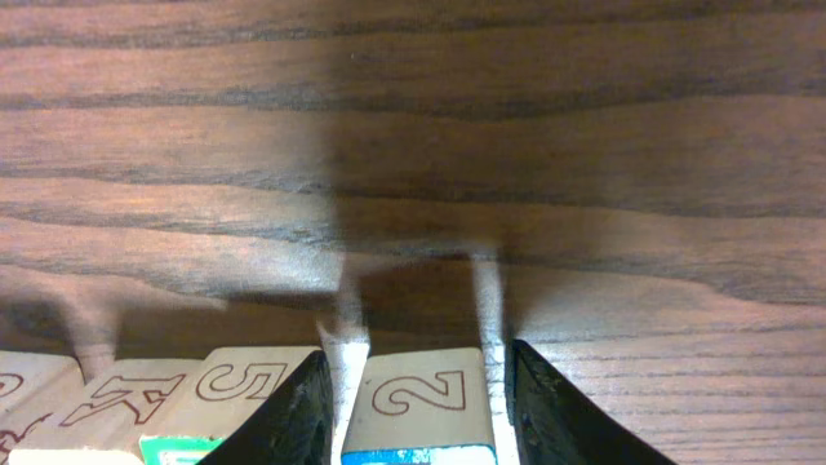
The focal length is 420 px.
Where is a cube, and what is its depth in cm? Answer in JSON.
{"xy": [420, 421], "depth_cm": 8.2}
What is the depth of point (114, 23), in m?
0.086
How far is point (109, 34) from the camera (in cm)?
8.7
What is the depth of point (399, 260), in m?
0.098
